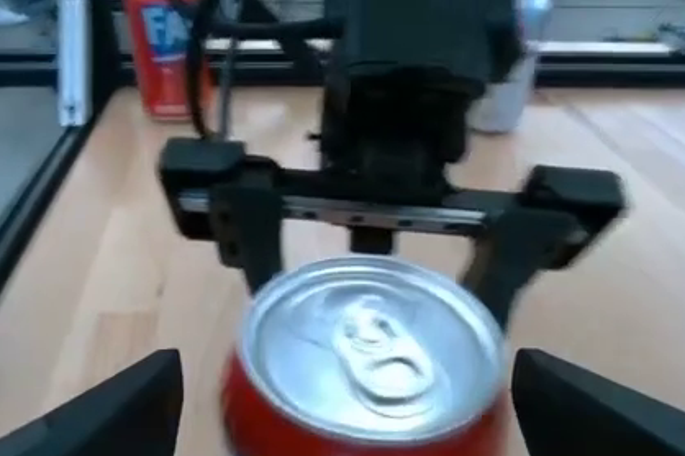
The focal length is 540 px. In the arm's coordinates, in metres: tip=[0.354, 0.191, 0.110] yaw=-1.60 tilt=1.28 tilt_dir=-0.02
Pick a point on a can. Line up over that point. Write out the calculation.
Can: pixel (372, 407)
Spot straight below the gripper: (349, 385)
Offset right in the image ≈ 0.003 m
Offset up in the image ≈ -0.013 m
Image right, in the arm's axes = (cos(yaw), sin(yaw)) = (cos(-1.60), sin(-1.60)) = (-0.029, -1.000)
Image up, in the arm's axes = (-sin(yaw), cos(yaw)) = (1.000, -0.029)
Move = offset right · image right + offset up · image up = 0.003 · (-0.029, -1.000) + (-0.013) · (1.000, -0.029) = (-0.013, -0.003) m
New position = tip + move = (0.354, 0.191) + (-0.013, -0.003) = (0.341, 0.188) m
Length of the move = √((-0.013)² + (-0.003)²) = 0.013 m
Lined up to begin with (within 0.02 m)? 0.013 < 0.02, so yes
